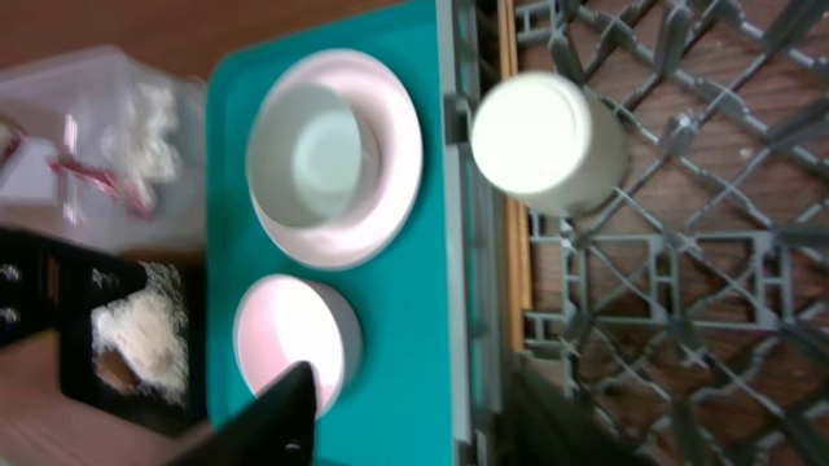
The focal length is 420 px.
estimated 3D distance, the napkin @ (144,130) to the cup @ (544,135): 442 millimeters
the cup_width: 55 millimeters
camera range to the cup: 191 millimeters
